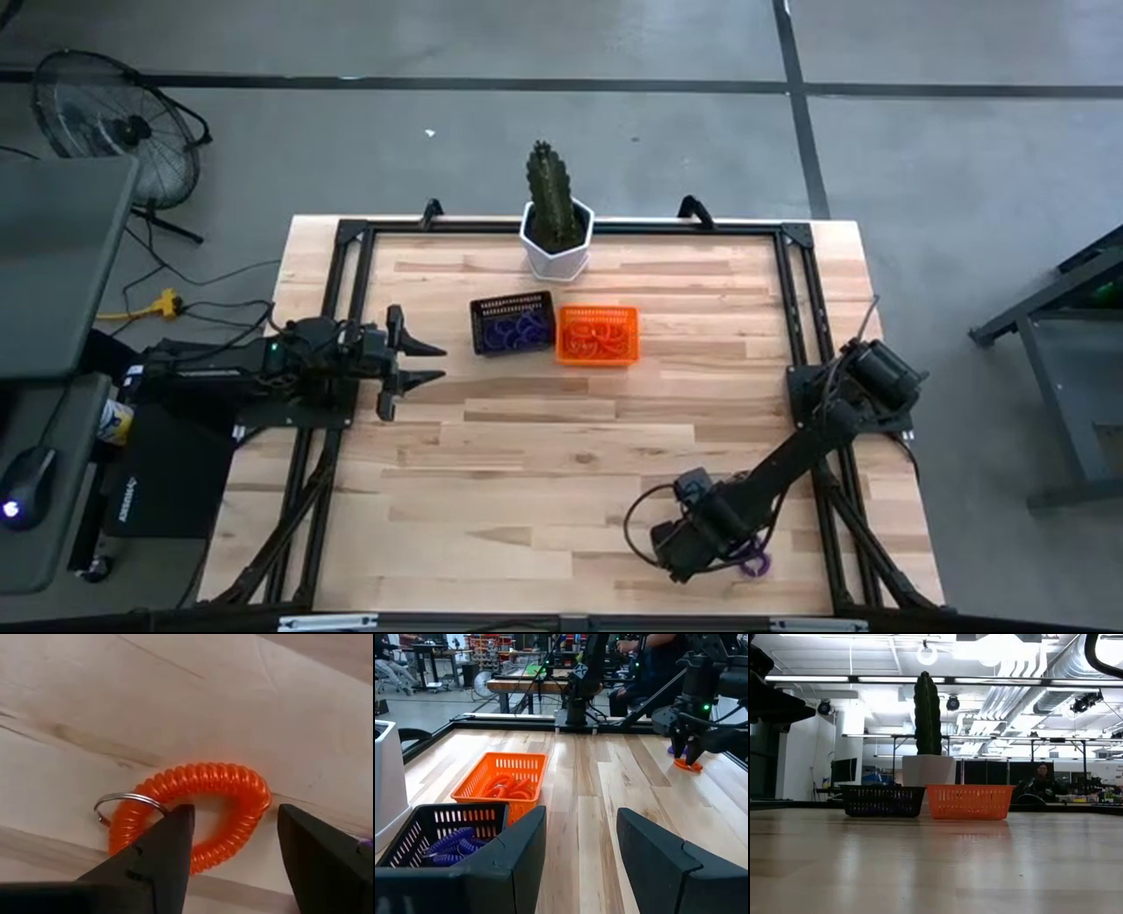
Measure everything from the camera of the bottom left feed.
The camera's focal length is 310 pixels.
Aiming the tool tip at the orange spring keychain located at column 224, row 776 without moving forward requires 0.6 centimetres left and 1.9 centimetres up.
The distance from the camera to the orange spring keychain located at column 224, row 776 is 9.4 centimetres.
